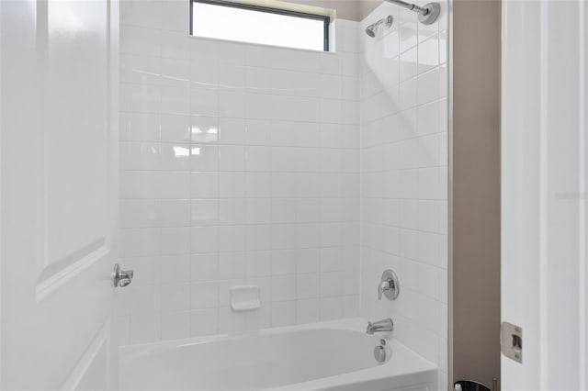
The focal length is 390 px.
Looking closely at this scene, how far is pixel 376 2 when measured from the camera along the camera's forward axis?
2.18 metres

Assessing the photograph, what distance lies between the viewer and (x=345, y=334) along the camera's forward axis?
221cm

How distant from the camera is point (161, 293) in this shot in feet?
6.68

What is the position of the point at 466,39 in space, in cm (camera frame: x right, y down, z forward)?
(70, -63, 160)

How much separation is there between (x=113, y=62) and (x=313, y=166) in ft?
4.59

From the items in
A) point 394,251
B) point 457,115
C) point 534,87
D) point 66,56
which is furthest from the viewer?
point 394,251

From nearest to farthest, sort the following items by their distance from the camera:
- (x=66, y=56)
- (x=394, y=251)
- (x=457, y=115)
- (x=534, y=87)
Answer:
(x=534, y=87) → (x=66, y=56) → (x=457, y=115) → (x=394, y=251)

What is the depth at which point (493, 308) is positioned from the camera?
1.62 metres

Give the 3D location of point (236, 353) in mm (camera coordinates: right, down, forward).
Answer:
(-306, 844, 2094)

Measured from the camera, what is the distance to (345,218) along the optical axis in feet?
7.66

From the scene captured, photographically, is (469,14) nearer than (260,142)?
Yes

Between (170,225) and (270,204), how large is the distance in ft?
1.79

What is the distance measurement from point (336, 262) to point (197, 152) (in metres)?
1.01

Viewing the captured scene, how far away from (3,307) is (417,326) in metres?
1.71

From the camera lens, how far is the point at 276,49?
220cm

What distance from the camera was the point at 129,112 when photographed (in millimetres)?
1968

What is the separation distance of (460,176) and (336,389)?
974 millimetres

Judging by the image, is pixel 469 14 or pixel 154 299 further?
pixel 154 299

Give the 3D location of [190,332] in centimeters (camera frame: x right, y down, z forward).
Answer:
(-55, 73, 208)

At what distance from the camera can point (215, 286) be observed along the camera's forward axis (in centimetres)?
212

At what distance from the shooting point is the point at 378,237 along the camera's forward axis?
2.17 metres

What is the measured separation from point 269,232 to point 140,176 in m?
0.74
